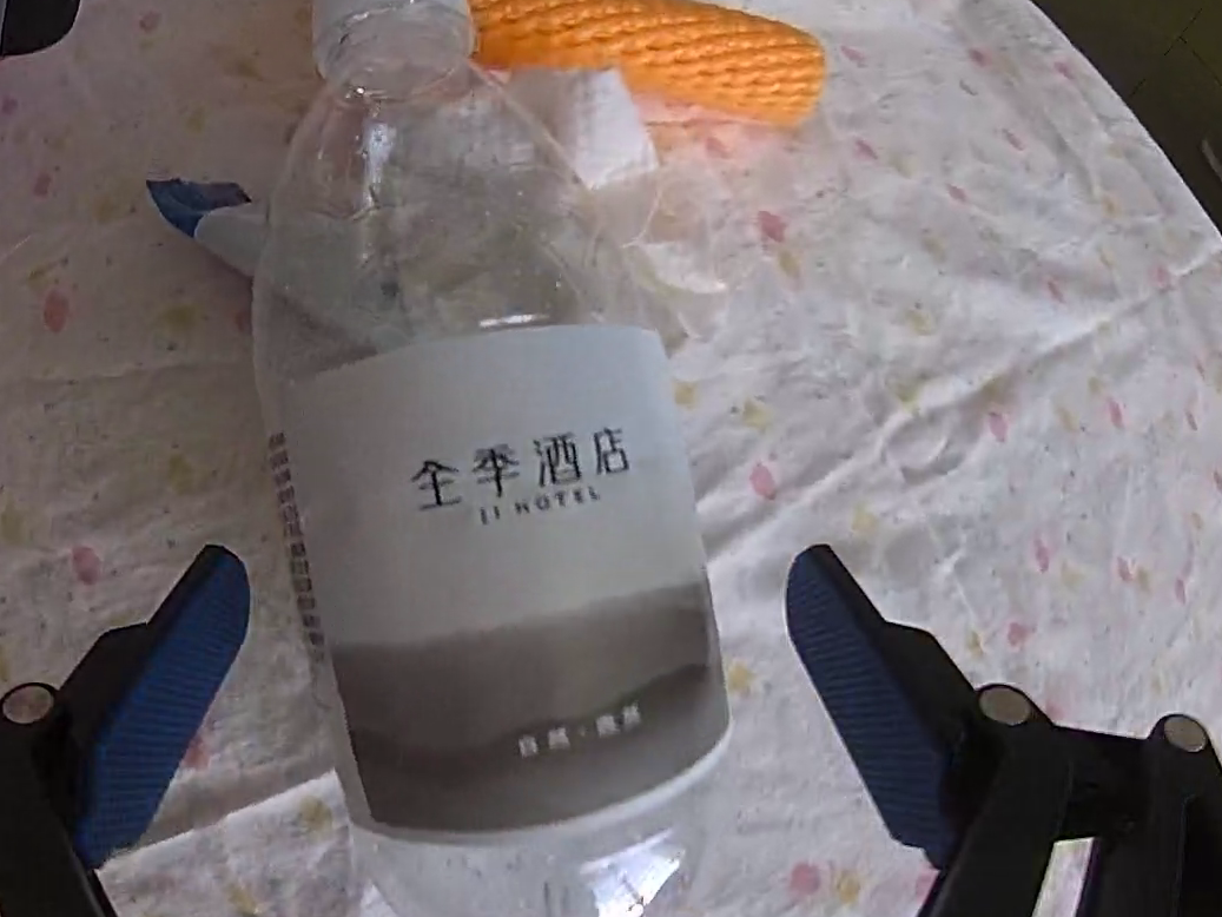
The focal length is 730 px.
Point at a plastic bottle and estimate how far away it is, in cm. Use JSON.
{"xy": [467, 394], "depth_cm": 9.2}
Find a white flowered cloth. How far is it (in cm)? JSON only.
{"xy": [991, 362], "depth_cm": 18.9}
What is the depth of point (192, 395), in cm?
16.1
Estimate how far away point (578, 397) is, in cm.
9.2
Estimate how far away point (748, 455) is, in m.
0.169
